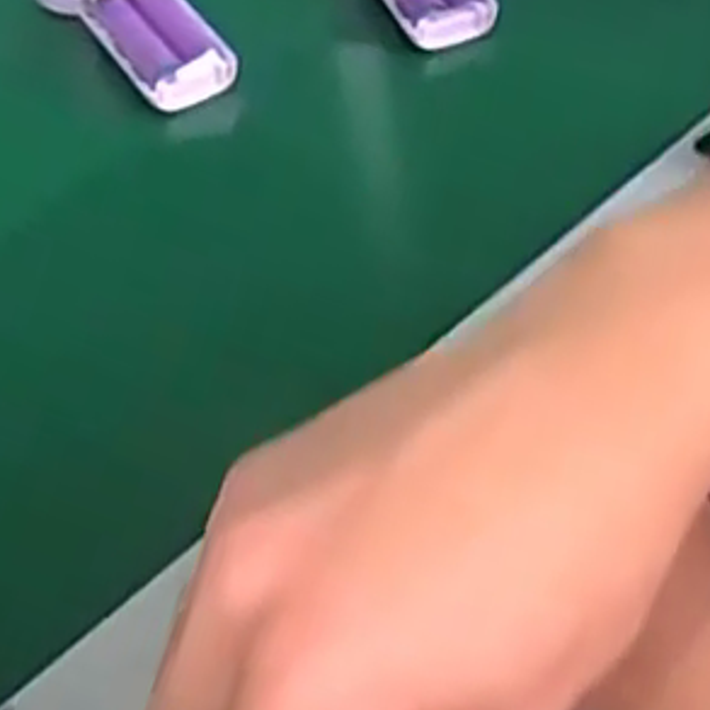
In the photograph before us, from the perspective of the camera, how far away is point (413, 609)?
231mm

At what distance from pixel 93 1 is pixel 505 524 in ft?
1.565

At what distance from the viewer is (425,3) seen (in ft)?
2.010

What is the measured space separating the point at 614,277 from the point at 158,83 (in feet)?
1.291

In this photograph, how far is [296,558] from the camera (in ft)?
0.772

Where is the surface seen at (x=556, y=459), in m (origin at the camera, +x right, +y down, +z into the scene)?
(0.035, 0.018, 0.240)

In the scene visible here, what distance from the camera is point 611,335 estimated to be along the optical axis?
0.247 m

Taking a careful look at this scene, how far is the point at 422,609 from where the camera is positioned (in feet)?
0.759

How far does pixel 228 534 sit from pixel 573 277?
0.252 feet

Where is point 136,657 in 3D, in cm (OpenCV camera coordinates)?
(-6.2, 8.6, 41.5)

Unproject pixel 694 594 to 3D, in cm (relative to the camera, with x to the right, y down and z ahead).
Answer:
(7.2, 5.1, 29.3)

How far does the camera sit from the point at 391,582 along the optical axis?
231 mm

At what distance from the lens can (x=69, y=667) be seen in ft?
1.337

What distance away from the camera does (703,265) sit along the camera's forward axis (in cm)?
25.1

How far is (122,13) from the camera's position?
25.03 inches
